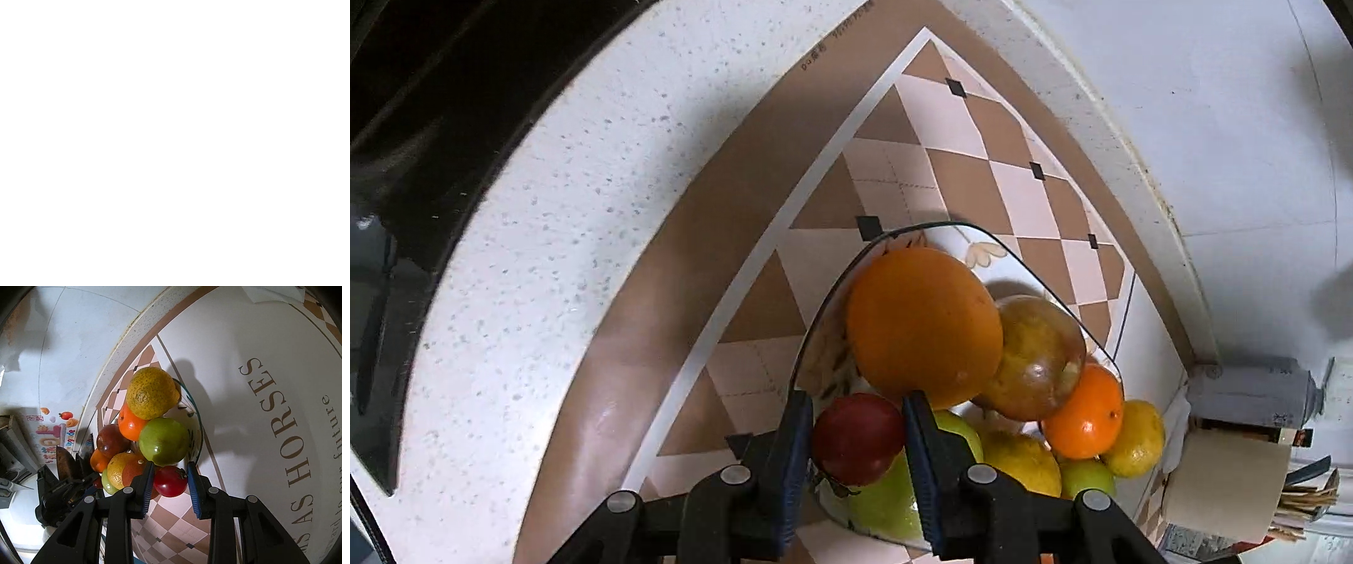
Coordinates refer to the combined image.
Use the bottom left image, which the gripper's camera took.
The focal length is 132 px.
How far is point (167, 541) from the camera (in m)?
0.19
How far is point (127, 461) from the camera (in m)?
0.18
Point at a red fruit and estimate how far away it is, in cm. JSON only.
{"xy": [170, 482], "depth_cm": 11.0}
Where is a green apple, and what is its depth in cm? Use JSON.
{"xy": [164, 441], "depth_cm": 12.1}
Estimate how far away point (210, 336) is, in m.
0.14
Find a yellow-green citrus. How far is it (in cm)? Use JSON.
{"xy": [152, 393], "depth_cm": 11.8}
